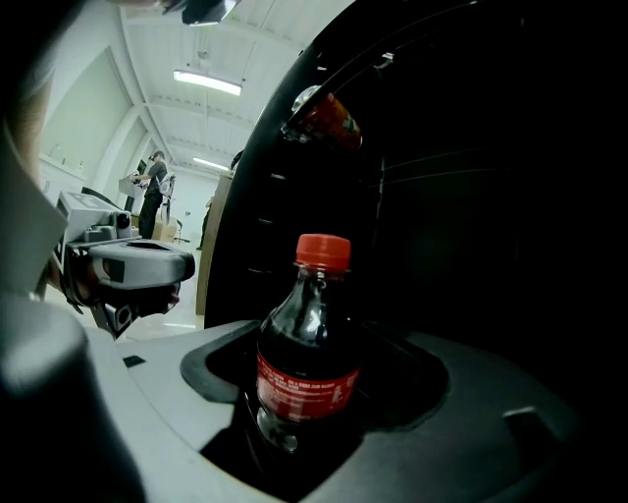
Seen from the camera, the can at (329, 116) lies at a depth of 0.17 m.
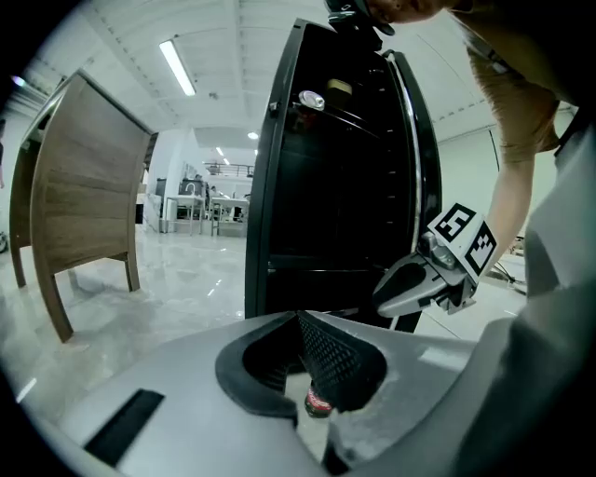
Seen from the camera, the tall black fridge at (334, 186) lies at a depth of 0.54 m.
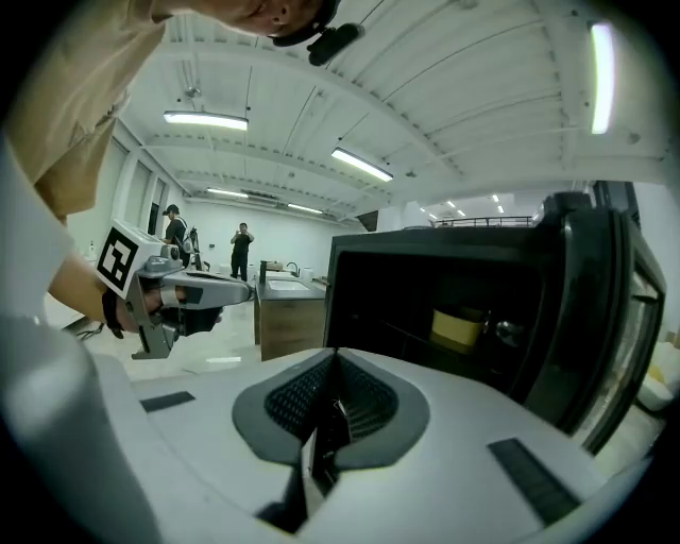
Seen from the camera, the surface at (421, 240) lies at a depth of 0.19 m.
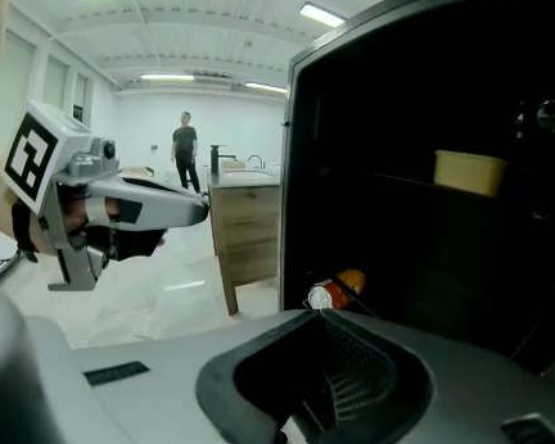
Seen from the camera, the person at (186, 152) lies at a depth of 3.82 m.
